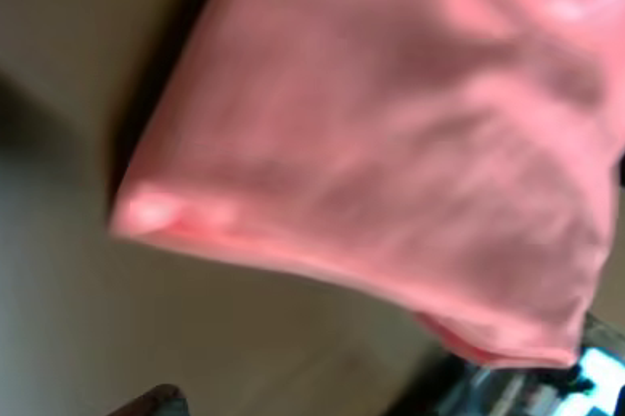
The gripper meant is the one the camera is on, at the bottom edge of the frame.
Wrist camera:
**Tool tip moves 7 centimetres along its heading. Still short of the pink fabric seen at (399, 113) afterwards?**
No

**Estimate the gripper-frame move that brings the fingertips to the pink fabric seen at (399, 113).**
Right: 0.3 centimetres / up: 4.5 centimetres / forward: 4.0 centimetres

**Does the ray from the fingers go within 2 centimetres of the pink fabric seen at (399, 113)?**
No

